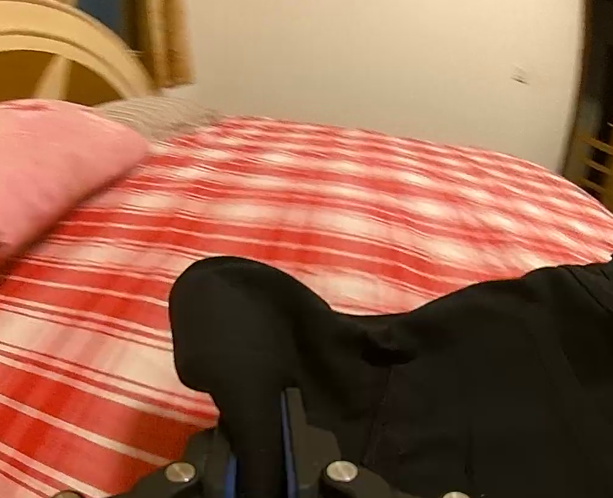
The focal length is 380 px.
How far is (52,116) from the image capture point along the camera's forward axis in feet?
1.583

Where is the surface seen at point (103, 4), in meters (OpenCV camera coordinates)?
(-0.762, -1.040, 1.113)

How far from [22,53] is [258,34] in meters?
1.265

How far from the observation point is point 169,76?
1.513 m

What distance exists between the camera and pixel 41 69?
2.651 ft

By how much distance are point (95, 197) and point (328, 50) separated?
5.374ft

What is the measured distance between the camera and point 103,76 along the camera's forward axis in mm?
1111

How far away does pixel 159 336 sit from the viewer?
0.309 metres

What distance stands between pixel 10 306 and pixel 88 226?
0.202m

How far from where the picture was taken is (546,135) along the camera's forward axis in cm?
199.0

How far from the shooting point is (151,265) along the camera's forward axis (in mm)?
410

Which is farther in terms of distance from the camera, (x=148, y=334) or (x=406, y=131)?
(x=406, y=131)

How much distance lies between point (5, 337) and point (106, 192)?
37.1 cm

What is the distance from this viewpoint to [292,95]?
1.868 meters

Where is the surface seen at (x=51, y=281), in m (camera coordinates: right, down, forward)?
(-0.294, 0.028, 0.359)

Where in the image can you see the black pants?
(486,378)

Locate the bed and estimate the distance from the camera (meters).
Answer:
(90, 353), 0.276 meters

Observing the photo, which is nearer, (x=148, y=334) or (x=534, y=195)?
(x=148, y=334)

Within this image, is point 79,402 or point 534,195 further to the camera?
point 534,195
